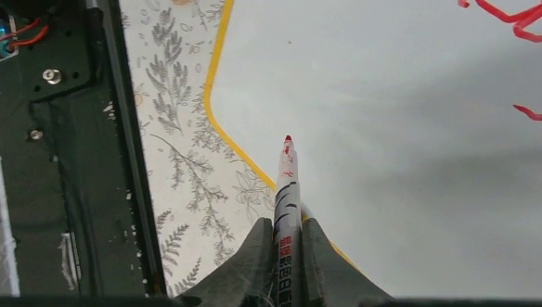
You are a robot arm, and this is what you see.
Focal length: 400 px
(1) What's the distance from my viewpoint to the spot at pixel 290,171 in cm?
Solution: Around 16.3 centimetres
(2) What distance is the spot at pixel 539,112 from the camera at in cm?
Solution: Around 15.0 centimetres
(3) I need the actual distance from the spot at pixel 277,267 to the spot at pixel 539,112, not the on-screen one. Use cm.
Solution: Around 11.7 centimetres
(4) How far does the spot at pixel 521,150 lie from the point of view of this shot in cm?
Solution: Around 16.1 centimetres
